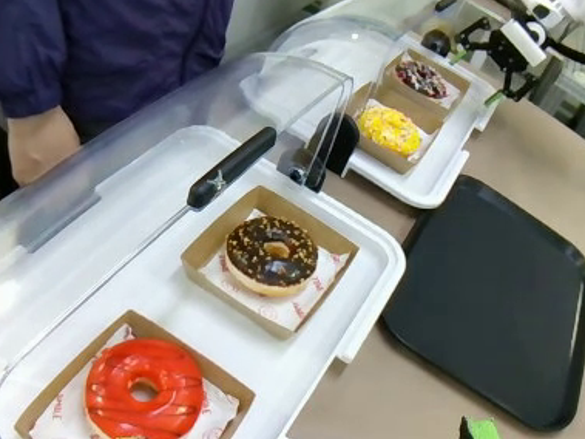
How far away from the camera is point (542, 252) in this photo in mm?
735

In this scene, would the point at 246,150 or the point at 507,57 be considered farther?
the point at 507,57

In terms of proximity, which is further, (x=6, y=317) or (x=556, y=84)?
(x=556, y=84)

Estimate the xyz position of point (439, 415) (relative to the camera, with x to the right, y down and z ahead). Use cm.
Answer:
(14.3, 18.6, 50.5)

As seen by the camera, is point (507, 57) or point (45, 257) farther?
point (507, 57)

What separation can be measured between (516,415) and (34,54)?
61.0 cm

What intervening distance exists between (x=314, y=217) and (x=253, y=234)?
0.302 ft

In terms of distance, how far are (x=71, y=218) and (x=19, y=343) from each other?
3.89 inches

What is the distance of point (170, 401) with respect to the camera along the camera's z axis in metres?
0.404

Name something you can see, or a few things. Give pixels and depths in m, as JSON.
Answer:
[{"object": "red-iced donut", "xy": [147, 390], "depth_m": 0.419}]

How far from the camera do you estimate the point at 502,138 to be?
3.043 ft

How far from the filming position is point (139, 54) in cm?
61.1

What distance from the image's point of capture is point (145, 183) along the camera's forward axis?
386 millimetres

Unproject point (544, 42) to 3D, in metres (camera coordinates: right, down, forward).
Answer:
(0.390, -0.281, 0.786)

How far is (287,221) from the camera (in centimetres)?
59.8

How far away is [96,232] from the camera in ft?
1.120

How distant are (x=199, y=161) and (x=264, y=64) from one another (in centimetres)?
15.3

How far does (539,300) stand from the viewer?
2.190 ft
